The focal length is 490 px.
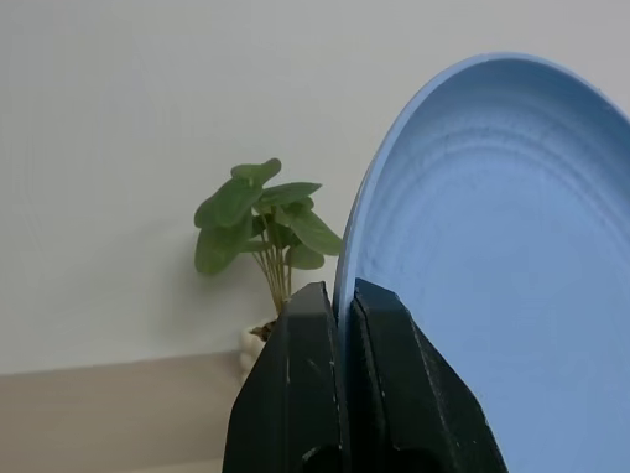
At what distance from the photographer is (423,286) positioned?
5.24 inches

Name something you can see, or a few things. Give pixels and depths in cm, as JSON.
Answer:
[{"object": "small potted plant", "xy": [263, 221], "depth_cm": 52.8}]

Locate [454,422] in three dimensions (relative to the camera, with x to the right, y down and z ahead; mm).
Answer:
(18, 24, 64)

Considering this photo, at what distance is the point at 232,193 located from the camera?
18.95 inches

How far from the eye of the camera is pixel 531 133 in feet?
0.570

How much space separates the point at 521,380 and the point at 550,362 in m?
0.018

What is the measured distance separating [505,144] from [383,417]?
0.421ft

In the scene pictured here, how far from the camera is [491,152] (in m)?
0.163

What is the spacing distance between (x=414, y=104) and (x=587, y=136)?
0.311 feet

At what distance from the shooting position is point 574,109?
18.1 centimetres

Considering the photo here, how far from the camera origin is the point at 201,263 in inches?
19.05

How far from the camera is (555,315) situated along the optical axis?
16.4 centimetres

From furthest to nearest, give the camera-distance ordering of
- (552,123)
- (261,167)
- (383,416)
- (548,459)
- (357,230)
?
(261,167), (552,123), (548,459), (357,230), (383,416)

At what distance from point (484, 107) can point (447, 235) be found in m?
0.045

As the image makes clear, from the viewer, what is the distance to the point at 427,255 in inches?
5.44

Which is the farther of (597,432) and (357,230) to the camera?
(597,432)

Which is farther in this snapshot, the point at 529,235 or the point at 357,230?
the point at 529,235

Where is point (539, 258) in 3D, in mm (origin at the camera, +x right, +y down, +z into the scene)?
(75, 7, 169)
